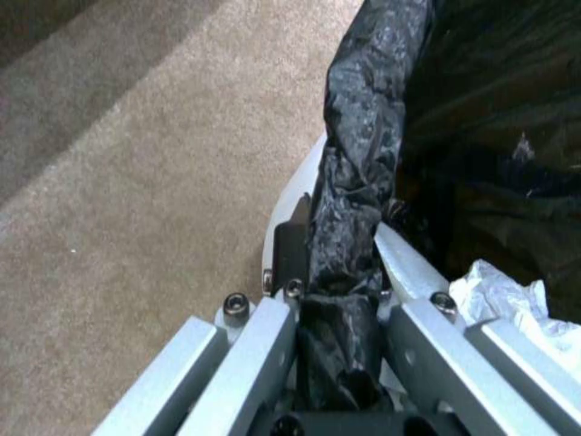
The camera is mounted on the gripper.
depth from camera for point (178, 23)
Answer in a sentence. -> From the lens, point (178, 23) is about 47.7cm away.
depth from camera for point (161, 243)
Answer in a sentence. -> From the lens, point (161, 243) is about 37.9cm away.
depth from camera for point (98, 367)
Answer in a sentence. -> From the lens, point (98, 367) is about 32.8cm away.
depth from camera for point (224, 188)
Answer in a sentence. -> From the lens, point (224, 188) is about 41.9cm away.
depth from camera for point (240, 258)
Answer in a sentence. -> From the lens, point (240, 258) is about 39.8cm away.
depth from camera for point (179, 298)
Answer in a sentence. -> From the lens, point (179, 298) is about 36.7cm away.
